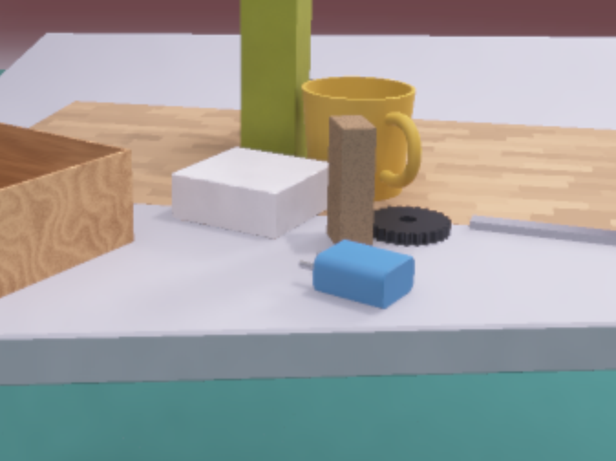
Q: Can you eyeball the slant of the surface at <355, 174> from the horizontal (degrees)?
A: Roughly 90 deg.
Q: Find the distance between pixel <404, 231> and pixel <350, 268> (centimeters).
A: Roughly 10.3 cm.
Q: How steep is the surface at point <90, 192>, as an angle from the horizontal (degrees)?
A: Roughly 90 deg.
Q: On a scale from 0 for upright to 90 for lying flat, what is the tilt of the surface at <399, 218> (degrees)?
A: Roughly 88 deg.
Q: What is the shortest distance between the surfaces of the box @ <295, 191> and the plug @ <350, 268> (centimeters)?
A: Roughly 5.9 cm.
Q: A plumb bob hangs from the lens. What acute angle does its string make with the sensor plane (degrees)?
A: Roughly 20 deg.
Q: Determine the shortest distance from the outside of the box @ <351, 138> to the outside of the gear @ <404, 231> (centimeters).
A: Roughly 0.4 cm.
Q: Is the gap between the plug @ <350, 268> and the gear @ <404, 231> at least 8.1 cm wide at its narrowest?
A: No.
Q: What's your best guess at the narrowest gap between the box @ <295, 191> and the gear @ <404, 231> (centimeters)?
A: Roughly 3.9 cm.
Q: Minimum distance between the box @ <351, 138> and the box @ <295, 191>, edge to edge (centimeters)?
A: Roughly 2.3 cm.
